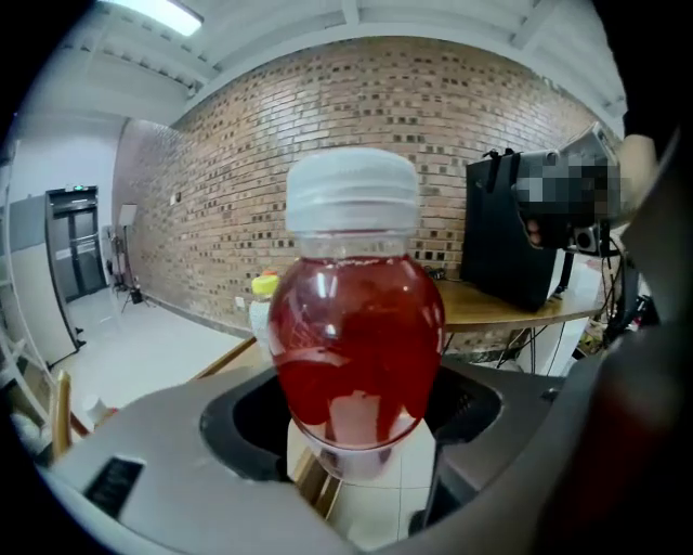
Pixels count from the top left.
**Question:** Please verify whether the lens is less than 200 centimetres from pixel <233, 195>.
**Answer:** yes

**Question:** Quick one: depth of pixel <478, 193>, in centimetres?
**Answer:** around 48.8 centimetres

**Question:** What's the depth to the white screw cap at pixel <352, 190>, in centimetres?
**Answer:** around 5.7 centimetres

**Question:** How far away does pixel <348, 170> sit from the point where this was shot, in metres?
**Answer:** around 0.055 metres

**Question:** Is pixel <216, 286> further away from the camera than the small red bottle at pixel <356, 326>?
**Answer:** yes

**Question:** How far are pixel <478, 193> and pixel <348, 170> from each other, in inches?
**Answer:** around 28.0 inches

